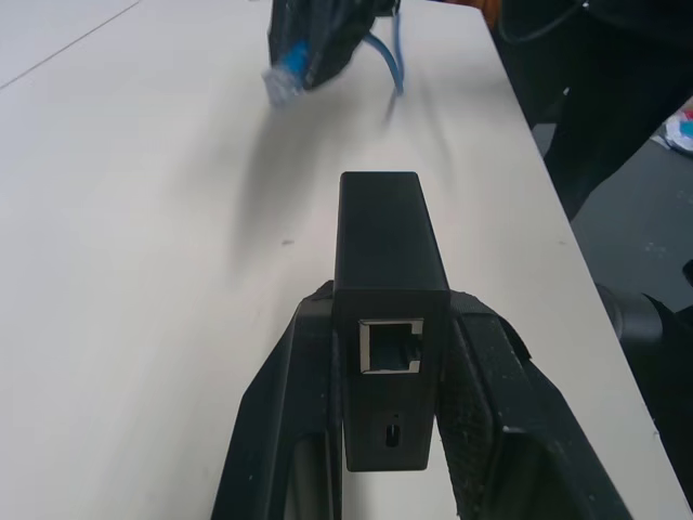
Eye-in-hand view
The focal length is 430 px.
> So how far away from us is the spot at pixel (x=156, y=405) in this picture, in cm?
15.3 cm
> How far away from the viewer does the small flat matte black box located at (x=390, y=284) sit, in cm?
7.4 cm
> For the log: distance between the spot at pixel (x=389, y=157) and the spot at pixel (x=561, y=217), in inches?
4.3 in
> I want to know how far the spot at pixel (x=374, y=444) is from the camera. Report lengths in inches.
3.4 in
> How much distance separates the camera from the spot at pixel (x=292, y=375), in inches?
2.5 in
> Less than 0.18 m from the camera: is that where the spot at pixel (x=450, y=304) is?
yes
